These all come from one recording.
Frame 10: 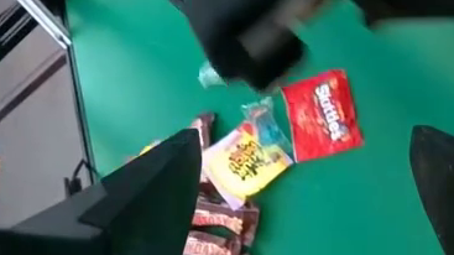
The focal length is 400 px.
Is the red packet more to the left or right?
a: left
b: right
b
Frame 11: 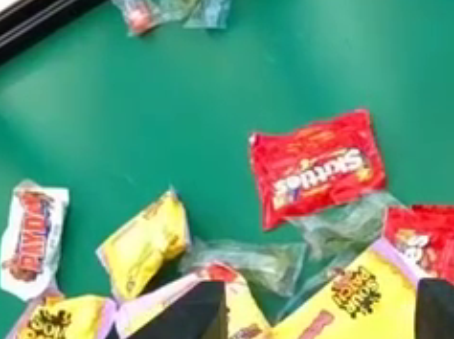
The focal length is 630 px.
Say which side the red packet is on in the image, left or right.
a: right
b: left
a
